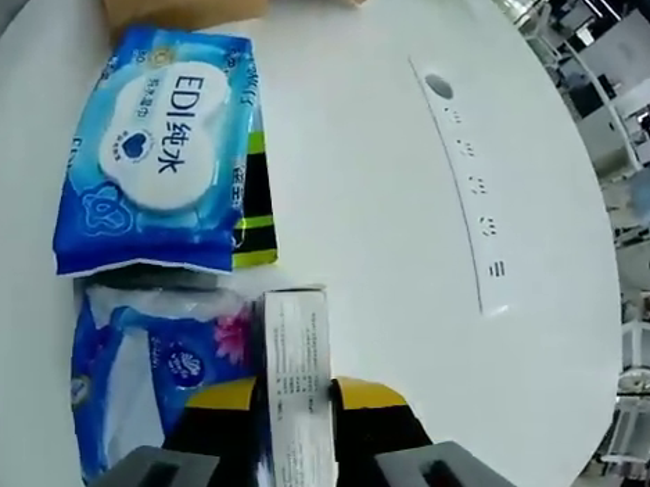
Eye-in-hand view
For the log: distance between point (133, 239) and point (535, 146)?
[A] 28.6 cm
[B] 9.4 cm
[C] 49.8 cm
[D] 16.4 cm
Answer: [C] 49.8 cm
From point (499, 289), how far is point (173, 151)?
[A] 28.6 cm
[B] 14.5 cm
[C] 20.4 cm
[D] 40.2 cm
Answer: [A] 28.6 cm
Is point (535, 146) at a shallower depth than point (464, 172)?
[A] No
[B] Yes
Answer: [A] No
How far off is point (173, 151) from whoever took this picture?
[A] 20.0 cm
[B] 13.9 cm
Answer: [B] 13.9 cm
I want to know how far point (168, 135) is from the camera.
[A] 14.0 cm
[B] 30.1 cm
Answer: [A] 14.0 cm
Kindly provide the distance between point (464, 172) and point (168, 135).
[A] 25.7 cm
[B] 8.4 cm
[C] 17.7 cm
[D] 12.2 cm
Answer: [A] 25.7 cm
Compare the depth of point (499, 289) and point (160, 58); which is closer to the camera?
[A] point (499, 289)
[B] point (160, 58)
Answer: [B] point (160, 58)
